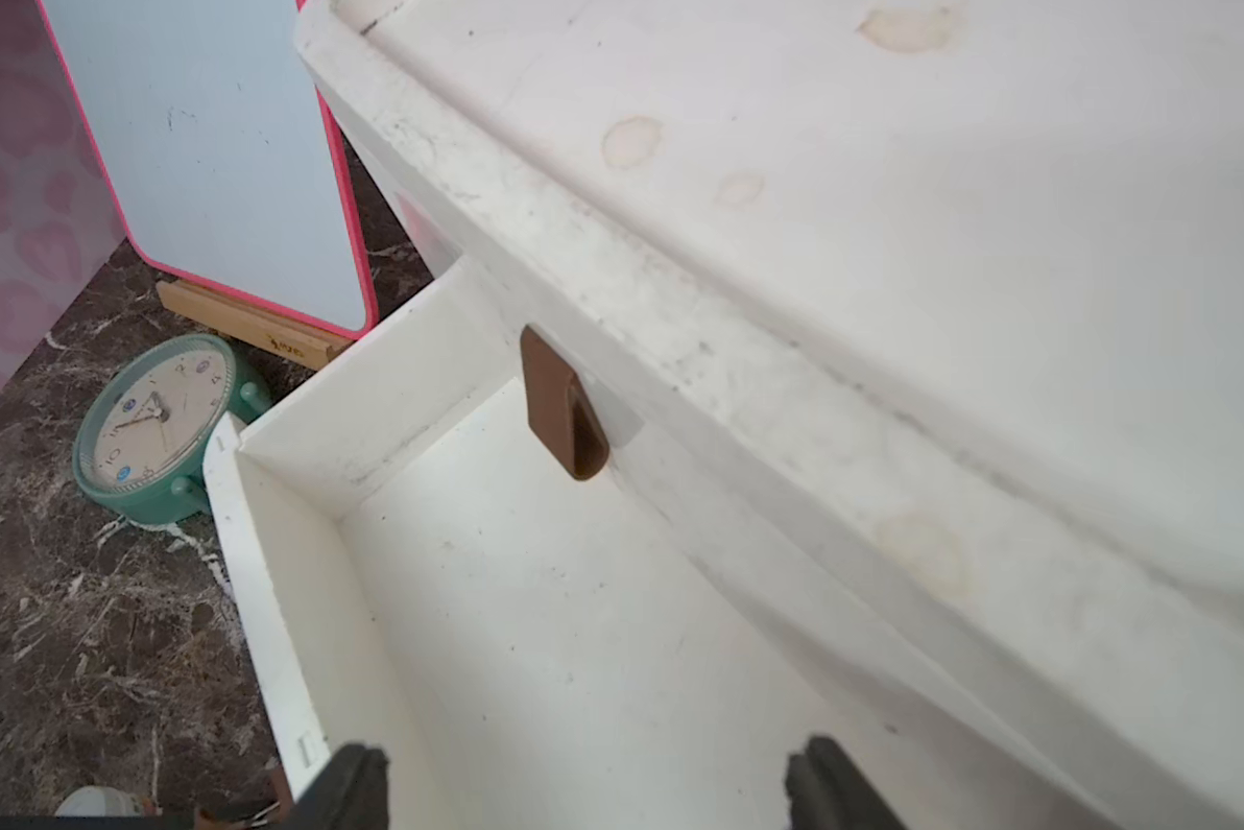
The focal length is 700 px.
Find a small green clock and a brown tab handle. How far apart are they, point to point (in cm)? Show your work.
Small green clock: pixel (140, 444), depth ≈ 47.0 cm
Brown tab handle: pixel (565, 422), depth ≈ 16.4 cm
Offset in the image plane ≈ 29.1 cm
Depth offset = 47.0 − 16.4 = 30.6 cm
Distance = √(offset in the image plane² + depth offset²) = √(29.1² + 30.6²) = 42.2 cm
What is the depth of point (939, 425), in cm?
9.6
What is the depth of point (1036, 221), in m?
0.108
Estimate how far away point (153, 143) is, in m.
0.462
